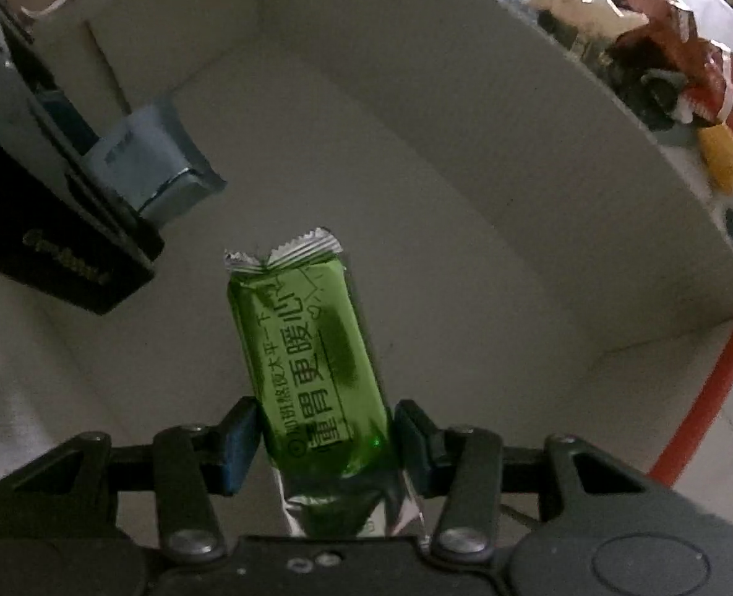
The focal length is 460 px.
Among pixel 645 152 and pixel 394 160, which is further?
pixel 394 160

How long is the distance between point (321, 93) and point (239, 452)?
197mm

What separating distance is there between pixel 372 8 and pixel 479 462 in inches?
7.22

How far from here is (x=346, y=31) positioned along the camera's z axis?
19.8 centimetres

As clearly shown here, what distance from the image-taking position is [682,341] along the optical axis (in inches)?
6.11

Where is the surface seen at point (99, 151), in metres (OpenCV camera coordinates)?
(-0.105, -0.059, 0.154)

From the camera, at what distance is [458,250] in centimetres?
22.3

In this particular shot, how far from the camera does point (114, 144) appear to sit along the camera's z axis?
0.154m

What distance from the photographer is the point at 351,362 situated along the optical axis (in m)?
0.142

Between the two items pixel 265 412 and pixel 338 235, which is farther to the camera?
pixel 338 235

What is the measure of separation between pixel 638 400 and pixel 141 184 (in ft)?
0.666

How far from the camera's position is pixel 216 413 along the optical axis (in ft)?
0.642

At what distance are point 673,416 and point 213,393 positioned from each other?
186mm

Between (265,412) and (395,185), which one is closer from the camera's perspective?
(265,412)

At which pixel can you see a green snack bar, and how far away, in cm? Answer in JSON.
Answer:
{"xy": [315, 368], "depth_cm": 14.0}

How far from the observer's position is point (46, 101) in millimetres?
119

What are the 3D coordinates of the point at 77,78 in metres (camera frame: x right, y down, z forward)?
(-0.131, -0.103, 0.164)

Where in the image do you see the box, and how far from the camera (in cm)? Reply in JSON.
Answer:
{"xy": [555, 85], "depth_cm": 14.1}

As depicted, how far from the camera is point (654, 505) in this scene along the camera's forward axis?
0.195 feet

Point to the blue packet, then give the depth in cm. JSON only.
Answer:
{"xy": [148, 164], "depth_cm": 15.1}
